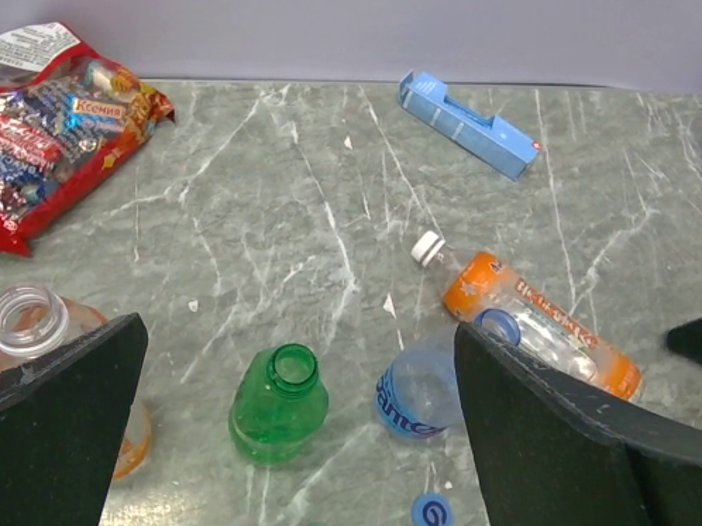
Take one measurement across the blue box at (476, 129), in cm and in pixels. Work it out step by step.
Real size ≈ 17.2 cm
Endpoints: (400, 80), (528, 162)
Apparent size = √((528 - 400)² + (162 - 80)²) = 152 px
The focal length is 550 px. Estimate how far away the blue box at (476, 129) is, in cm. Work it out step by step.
Depth = focal length × real size / apparent size = 550 × 17.2 / 152 = 62.2 cm
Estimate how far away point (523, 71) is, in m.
0.701
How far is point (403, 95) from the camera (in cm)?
63.5
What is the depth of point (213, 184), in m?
0.543
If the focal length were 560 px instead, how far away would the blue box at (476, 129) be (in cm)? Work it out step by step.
Depth = focal length × real size / apparent size = 560 × 17.2 / 152 = 63.4 cm
